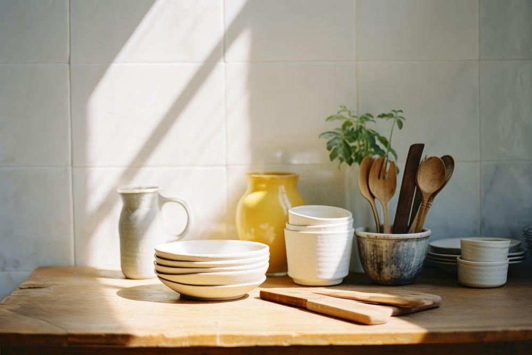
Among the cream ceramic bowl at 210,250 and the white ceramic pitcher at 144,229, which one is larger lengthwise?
cream ceramic bowl
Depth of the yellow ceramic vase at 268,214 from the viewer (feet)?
4.5
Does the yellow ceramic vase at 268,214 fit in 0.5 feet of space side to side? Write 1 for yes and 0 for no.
1
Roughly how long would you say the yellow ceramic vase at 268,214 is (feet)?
0.6
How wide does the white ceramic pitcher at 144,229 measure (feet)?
0.4
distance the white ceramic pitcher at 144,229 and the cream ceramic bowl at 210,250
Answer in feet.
0.4
